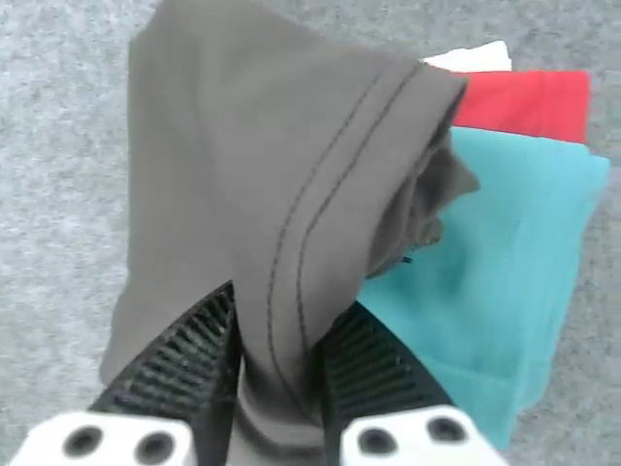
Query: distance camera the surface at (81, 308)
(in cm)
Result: About 24.4 cm.
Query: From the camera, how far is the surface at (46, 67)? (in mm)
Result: About 220 mm.
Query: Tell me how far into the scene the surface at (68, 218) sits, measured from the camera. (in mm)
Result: About 235 mm.
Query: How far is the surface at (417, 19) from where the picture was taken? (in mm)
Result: About 212 mm.
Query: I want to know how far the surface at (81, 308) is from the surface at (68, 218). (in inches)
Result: About 2.0 in.
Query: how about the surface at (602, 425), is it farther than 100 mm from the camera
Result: Yes.
